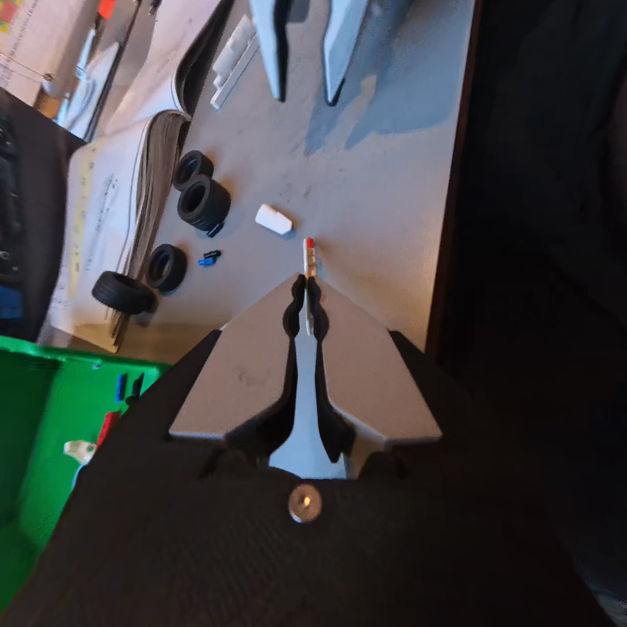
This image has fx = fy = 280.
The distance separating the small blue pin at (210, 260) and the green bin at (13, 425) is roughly 29.7cm.
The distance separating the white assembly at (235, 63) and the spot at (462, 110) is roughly 23.8cm.
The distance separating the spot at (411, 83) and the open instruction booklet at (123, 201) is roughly 27.8cm.
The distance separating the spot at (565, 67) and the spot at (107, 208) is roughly 42.7cm.
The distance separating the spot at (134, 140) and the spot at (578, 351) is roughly 42.1cm.
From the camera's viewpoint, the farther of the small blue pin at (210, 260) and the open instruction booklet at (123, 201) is the open instruction booklet.
